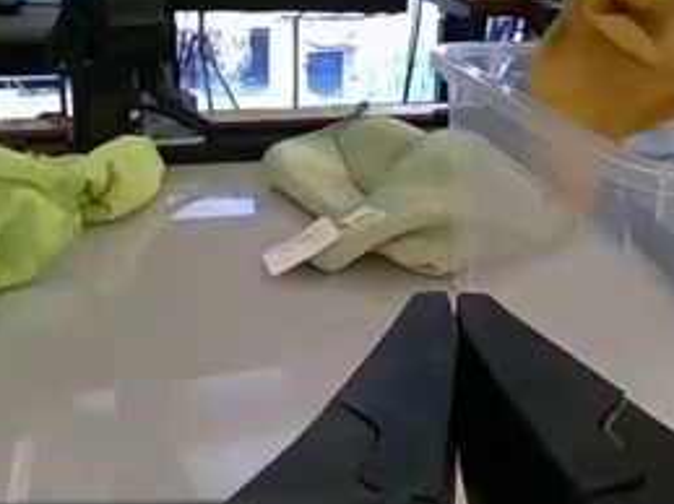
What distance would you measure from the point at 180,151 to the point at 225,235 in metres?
0.177

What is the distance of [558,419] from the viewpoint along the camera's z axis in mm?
71

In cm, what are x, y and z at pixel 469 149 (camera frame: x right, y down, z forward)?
(7.5, -5.8, 46.8)

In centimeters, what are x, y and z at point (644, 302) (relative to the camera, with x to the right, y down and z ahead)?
(11.9, 1.9, 32.5)

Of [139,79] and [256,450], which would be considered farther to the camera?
[139,79]

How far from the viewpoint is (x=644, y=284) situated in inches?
12.82

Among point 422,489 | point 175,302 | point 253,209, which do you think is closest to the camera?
point 422,489

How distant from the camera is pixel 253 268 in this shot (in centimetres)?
54.3

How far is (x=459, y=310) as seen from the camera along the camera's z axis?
0.331 feet

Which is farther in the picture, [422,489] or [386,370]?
[386,370]

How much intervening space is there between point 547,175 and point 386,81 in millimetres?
3073

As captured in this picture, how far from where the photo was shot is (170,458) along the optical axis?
0.377 meters

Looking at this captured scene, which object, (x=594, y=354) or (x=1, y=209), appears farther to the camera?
(x=1, y=209)

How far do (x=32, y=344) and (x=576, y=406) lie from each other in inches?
16.48

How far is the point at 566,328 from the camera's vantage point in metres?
0.377

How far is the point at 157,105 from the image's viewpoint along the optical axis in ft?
2.483

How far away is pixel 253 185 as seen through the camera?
2.225 feet

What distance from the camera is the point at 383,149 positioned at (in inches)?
25.47

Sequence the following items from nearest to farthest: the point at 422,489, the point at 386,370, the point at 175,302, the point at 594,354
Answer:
the point at 422,489
the point at 386,370
the point at 594,354
the point at 175,302

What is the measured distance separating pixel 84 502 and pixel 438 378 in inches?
11.86

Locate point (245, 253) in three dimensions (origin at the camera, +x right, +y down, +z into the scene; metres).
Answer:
(-0.059, 0.000, 0.562)

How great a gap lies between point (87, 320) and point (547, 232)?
255mm

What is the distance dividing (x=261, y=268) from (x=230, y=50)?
2.875 m
